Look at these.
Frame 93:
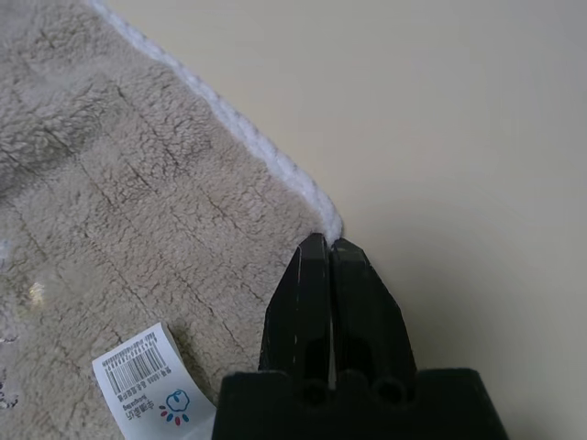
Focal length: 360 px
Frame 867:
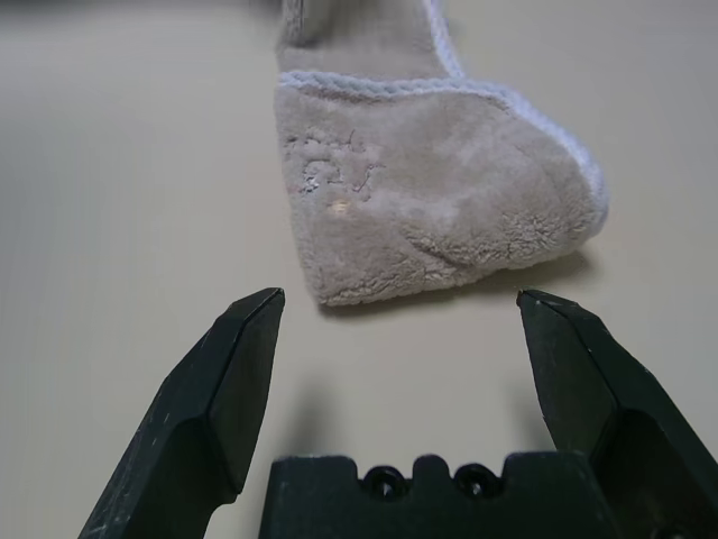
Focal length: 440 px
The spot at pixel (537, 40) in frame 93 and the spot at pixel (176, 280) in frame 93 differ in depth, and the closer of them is the spot at pixel (176, 280) in frame 93.
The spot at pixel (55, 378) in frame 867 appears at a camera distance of 14.3 centimeters.
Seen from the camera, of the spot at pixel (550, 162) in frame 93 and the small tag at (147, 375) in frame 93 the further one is the spot at pixel (550, 162) in frame 93.
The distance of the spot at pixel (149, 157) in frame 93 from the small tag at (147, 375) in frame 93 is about 7.5 centimeters.
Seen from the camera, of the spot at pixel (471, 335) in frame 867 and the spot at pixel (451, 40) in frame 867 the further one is the spot at pixel (451, 40) in frame 867.
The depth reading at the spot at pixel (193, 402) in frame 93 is 10.7 centimeters.
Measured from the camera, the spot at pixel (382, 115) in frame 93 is 14.9 centimeters away.
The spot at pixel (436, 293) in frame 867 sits 18.7 centimeters from the camera.
